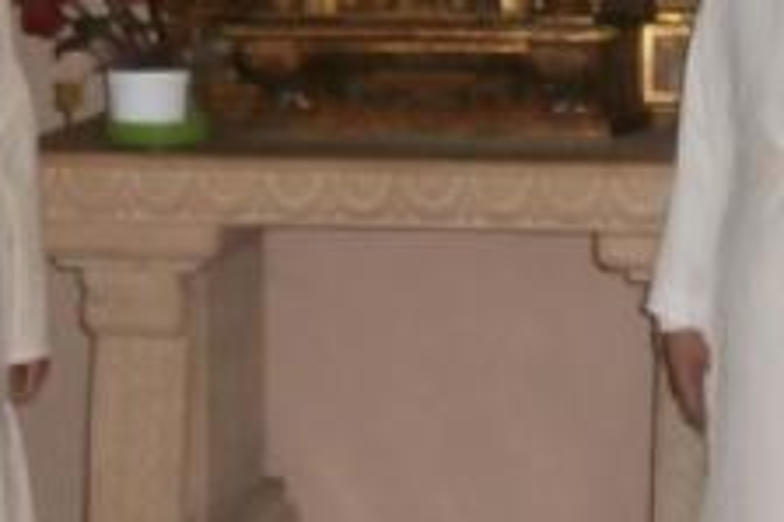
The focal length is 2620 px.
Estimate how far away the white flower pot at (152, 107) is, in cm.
421.5
